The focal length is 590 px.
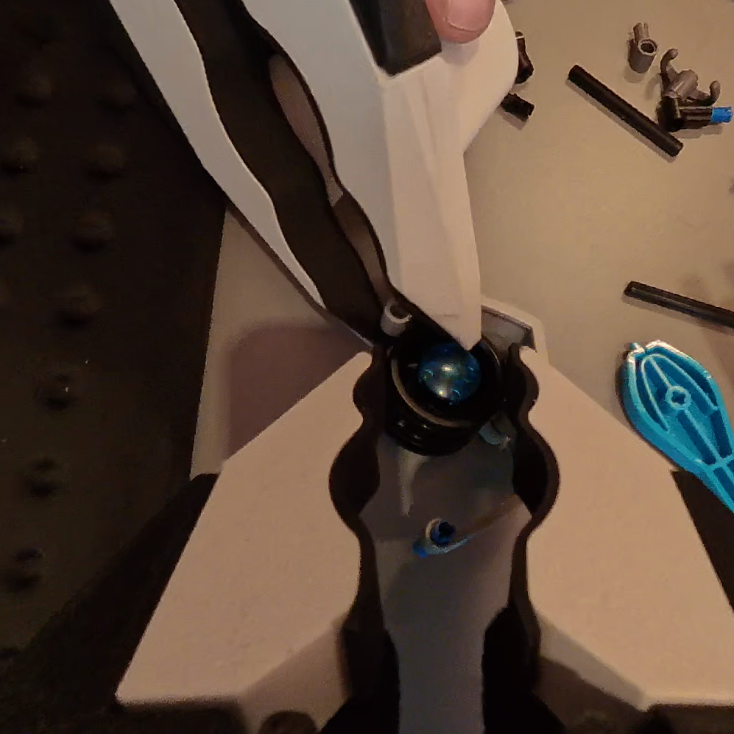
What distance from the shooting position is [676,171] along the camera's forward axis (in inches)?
7.68

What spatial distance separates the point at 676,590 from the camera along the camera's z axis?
0.067 meters

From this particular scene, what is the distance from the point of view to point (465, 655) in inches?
6.06

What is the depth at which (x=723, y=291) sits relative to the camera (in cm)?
18.1

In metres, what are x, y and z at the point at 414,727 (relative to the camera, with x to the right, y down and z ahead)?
(0.014, 0.096, 0.149)

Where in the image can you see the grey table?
(574, 224)

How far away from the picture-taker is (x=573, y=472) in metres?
0.089

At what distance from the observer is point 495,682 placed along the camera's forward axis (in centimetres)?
15.1

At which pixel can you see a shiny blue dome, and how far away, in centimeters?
(441, 378), 14.2 centimeters

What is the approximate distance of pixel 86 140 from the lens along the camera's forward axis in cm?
18.3

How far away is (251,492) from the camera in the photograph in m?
0.091

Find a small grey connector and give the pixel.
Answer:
(394, 313)

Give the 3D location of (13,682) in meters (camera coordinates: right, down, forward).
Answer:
(-0.037, 0.034, 0.067)

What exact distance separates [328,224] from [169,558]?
10.0cm
